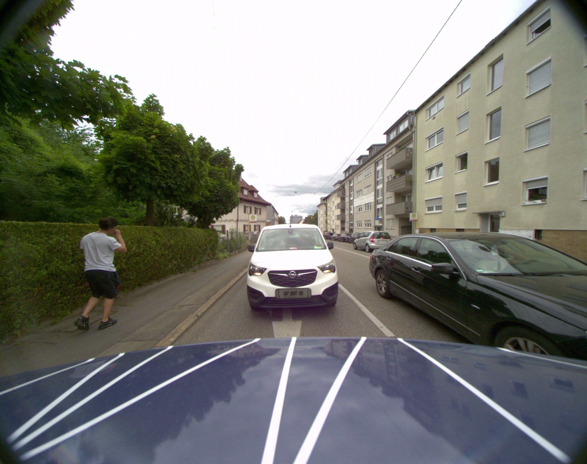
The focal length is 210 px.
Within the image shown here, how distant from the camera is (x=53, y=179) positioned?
7200 mm

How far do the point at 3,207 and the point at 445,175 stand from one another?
2469 centimetres

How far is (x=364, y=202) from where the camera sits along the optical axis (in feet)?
115

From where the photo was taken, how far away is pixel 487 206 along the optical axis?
1339 cm

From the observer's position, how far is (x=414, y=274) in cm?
312

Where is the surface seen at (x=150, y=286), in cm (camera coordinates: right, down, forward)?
(-397, 144, 566)

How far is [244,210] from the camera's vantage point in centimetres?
3063

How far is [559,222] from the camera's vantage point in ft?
32.2

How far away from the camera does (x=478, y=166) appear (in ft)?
45.8

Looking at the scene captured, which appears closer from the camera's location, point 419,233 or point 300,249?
point 300,249

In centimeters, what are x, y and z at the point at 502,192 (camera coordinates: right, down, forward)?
(1257, -249, 1244)

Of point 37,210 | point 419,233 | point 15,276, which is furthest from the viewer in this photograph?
point 419,233

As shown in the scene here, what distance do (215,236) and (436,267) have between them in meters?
9.43

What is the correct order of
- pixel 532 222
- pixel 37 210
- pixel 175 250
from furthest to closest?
pixel 532 222
pixel 37 210
pixel 175 250

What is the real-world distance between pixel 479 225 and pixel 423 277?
1528cm

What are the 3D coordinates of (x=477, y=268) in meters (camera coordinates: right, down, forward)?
(3.25, 0.61, 3.66)

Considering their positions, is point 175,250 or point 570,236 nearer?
point 175,250

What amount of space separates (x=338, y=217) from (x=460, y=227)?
34427 millimetres

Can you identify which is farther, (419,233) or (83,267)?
(419,233)

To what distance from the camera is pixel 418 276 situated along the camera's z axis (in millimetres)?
3041

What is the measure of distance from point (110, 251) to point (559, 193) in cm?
1700

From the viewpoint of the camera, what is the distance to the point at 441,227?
57.1 feet

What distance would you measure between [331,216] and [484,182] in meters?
48.2
